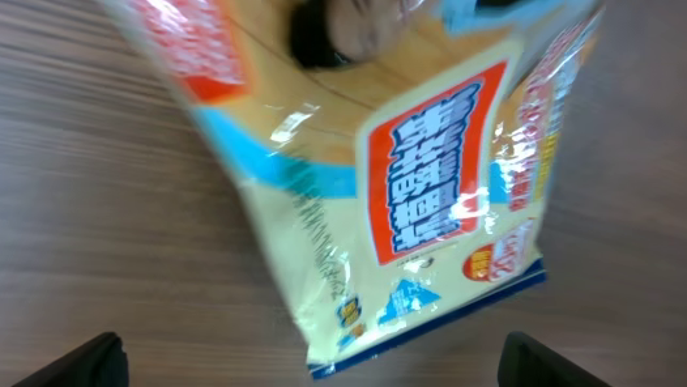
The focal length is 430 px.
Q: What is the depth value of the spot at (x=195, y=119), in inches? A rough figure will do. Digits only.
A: 6
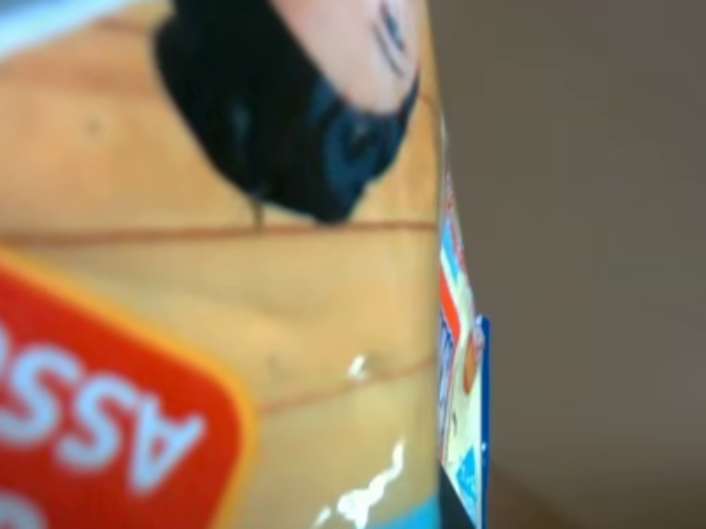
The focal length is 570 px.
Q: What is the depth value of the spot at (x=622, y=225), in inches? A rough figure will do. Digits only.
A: 22
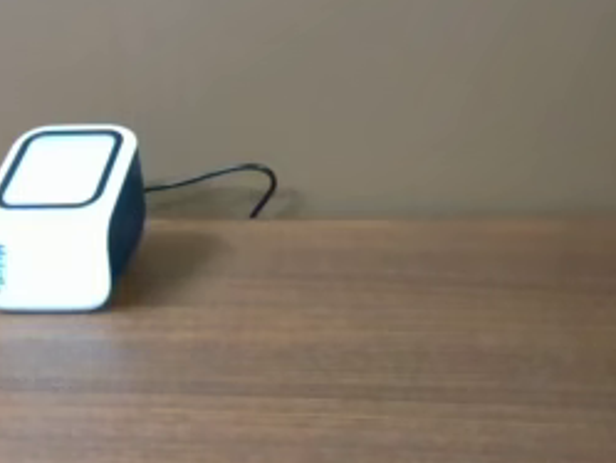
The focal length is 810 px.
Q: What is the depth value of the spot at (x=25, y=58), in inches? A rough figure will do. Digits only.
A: 25
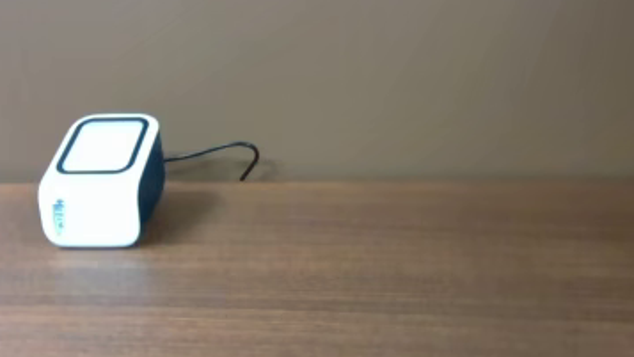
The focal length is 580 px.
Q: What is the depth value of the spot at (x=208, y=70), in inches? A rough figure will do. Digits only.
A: 24
